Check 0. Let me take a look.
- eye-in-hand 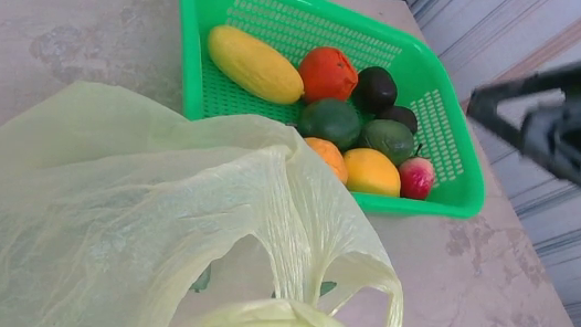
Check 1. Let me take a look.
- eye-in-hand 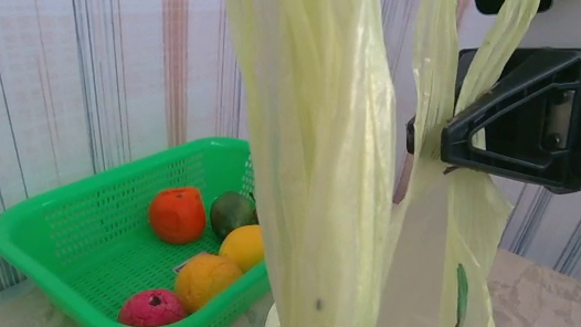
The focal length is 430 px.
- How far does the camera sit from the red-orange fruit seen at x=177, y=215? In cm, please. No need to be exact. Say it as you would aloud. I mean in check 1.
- fifty-five centimetres
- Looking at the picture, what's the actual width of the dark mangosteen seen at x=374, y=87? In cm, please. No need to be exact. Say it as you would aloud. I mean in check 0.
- six centimetres
